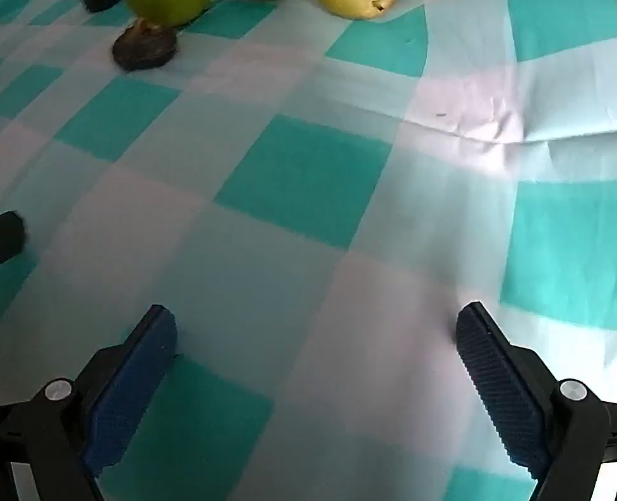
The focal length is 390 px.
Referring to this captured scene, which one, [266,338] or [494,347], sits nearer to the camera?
[494,347]

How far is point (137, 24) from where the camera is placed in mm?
193

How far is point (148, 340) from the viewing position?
0.307 feet

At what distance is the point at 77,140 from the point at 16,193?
0.043 metres

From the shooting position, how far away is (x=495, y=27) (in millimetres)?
152

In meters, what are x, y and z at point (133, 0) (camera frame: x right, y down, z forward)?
(-0.118, -0.160, 0.199)

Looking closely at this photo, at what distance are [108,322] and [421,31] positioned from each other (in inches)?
8.37

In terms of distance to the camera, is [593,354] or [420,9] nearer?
[593,354]

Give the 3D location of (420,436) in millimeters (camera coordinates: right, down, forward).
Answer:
(32, 55, 102)

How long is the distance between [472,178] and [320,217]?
6.5cm

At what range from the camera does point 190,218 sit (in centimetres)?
14.3

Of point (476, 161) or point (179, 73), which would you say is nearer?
point (476, 161)

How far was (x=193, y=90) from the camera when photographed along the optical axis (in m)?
0.183

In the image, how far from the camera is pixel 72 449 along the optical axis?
0.184 feet

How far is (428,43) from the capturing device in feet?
0.610

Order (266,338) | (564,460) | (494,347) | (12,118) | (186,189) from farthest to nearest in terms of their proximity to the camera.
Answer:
(12,118), (186,189), (266,338), (494,347), (564,460)

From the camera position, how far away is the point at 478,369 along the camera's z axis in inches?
3.82

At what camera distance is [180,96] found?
0.595 feet

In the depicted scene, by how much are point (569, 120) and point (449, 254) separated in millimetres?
79

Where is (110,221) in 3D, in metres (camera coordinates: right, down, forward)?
(-0.081, -0.010, 0.143)

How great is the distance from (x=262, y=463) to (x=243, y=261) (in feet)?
0.220

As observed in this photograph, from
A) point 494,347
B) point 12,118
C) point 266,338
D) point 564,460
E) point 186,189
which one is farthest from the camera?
point 12,118

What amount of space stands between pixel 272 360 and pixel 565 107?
0.490 ft
